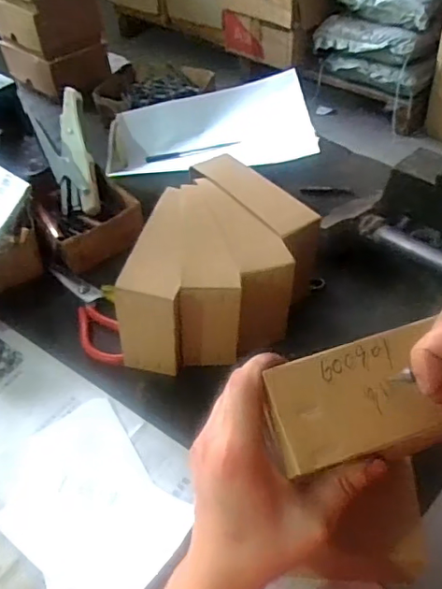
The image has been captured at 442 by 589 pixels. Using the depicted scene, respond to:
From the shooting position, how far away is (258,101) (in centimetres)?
76.6

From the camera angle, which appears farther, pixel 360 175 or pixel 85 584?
pixel 360 175

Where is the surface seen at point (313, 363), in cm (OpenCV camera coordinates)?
(5.1, 3.8, 29.0)

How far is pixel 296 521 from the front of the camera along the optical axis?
27.7 centimetres

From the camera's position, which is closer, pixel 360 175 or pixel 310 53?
pixel 360 175

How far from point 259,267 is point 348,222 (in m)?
0.18

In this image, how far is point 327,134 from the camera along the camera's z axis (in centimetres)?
220.2

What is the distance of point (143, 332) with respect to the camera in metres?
0.50

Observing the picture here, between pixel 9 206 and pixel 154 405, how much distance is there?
0.877ft

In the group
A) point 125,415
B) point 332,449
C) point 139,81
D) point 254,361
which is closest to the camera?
point 332,449

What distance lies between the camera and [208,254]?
0.50 meters

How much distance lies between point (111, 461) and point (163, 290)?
169 millimetres

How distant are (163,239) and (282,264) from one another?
0.375 ft

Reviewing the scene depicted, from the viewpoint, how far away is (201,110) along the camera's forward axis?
2.544ft

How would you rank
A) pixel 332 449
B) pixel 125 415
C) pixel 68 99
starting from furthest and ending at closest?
pixel 68 99, pixel 125 415, pixel 332 449

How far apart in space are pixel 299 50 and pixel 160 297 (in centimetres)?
180.8

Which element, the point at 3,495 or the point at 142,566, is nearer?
the point at 142,566

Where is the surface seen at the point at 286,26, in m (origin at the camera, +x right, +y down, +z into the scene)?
(0.233, -0.948, 1.954)

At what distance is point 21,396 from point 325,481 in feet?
1.24

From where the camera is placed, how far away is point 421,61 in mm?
1862

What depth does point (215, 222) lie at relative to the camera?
527 mm

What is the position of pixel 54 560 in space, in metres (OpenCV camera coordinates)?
(-0.137, 0.218, 0.432)

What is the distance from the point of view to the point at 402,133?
2.05m
